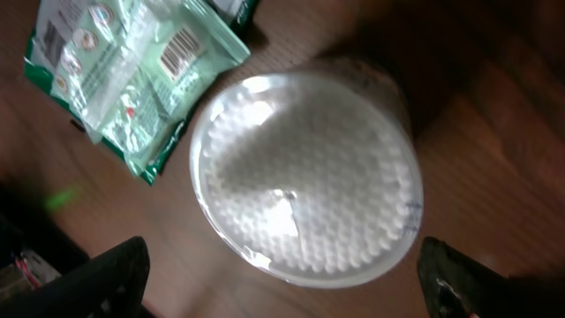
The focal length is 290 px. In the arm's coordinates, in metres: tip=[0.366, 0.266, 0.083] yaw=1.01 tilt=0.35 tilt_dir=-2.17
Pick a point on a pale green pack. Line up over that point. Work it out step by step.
Pale green pack: at (147, 53)
Where the gripper would land: (287, 246)
Offset right in the image ≈ -0.103 m
Offset up in the image ≈ 0.058 m
Image right, in the arm's axes = (cos(yaw), sin(yaw)) = (cos(1.01), sin(1.01)) = (0.532, 0.847)
Image up, in the arm's axes = (-sin(yaw), cos(yaw)) = (-0.847, 0.532)
Move = offset right · image right + offset up · image up = -0.103 · (0.532, 0.847) + 0.058 · (-0.847, 0.532) = (-0.104, -0.056) m
New position = tip + move = (0.366, 0.266) + (-0.104, -0.056) = (0.262, 0.210) m
Distance to move = √((-0.104)² + (-0.056)²) = 0.118 m
Lined up before the move (within 0.02 m)? 0.118 ≥ 0.02, so no
